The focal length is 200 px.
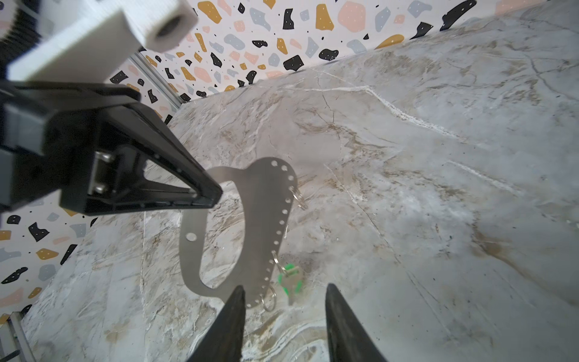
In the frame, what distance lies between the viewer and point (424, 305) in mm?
185

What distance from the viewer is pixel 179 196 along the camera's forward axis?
5.73 inches

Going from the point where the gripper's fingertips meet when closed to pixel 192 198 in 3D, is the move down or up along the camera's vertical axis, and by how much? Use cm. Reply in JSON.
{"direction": "up", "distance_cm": 3.9}

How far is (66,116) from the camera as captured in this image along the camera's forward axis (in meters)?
0.090

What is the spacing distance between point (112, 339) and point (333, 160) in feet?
1.446

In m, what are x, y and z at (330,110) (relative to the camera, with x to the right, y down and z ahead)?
(0.088, -0.123, 0.387)

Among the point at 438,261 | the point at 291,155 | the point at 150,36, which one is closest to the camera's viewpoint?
the point at 150,36

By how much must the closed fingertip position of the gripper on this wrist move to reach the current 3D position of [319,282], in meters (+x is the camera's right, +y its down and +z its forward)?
(0.039, 0.060, 0.140)

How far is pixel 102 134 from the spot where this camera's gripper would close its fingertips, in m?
0.122

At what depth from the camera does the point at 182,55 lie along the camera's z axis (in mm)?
655

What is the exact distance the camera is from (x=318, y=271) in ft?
0.793

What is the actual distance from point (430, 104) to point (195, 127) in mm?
584

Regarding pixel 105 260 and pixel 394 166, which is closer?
pixel 394 166

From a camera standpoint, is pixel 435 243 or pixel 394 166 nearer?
pixel 435 243

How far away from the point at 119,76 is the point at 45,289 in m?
0.603

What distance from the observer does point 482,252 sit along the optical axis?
18.7cm

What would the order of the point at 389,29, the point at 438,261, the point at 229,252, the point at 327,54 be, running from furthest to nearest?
the point at 327,54 → the point at 389,29 → the point at 229,252 → the point at 438,261

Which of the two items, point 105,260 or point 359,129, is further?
point 105,260

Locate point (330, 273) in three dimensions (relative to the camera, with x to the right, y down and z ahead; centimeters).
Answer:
(5.3, 10.1, 23.5)

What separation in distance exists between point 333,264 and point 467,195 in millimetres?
160

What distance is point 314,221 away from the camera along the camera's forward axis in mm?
279

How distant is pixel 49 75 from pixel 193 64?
0.676 meters

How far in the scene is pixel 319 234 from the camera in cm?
26.6

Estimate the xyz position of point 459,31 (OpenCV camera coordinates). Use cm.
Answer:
(30.3, -24.0, 35.2)

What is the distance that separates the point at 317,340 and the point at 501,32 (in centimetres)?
48.5

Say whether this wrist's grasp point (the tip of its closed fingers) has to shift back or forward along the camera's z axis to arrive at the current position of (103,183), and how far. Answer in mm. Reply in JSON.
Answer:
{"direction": "forward", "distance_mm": 27}

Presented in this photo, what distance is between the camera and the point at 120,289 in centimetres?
37.8
